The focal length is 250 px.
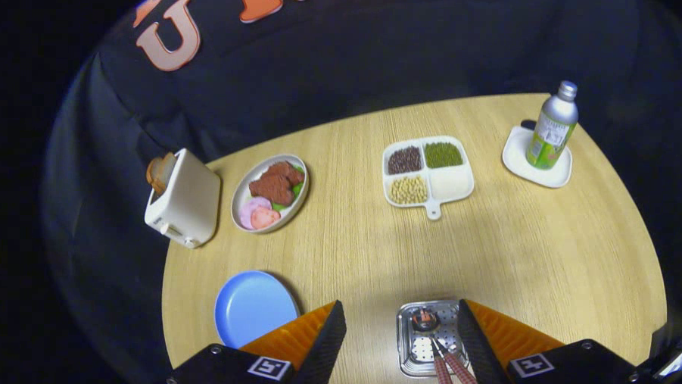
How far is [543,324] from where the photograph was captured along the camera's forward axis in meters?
0.207

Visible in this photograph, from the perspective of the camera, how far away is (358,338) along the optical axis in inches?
12.01

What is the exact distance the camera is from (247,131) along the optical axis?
80.8 cm

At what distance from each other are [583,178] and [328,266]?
1.651 feet

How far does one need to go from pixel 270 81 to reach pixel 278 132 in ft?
0.718

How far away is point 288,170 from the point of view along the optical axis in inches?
21.07

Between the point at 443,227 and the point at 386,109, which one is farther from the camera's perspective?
the point at 386,109

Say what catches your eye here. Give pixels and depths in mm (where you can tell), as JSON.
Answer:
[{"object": "blue plate", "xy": [253, 307], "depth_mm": 388}, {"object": "square metal cutlery holder", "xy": [411, 360], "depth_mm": 249}, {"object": "round wooden table", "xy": [531, 257], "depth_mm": 272}, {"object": "metal bottle", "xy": [552, 125], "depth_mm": 254}, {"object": "white toaster", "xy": [185, 202]}, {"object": "fork", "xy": [459, 372]}]

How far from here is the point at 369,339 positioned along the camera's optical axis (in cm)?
29.8

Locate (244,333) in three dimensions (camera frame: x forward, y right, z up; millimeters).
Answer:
(361, -197, -284)

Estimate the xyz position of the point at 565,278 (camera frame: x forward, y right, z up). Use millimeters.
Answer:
(228, 318, -145)

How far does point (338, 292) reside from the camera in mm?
363

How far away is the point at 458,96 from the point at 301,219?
547 mm

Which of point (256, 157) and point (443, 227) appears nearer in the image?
point (443, 227)

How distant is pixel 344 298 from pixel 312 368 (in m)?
0.295

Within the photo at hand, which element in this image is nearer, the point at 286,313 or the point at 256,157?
the point at 286,313

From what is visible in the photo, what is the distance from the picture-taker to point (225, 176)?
0.683 m

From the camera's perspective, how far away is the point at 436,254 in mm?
340
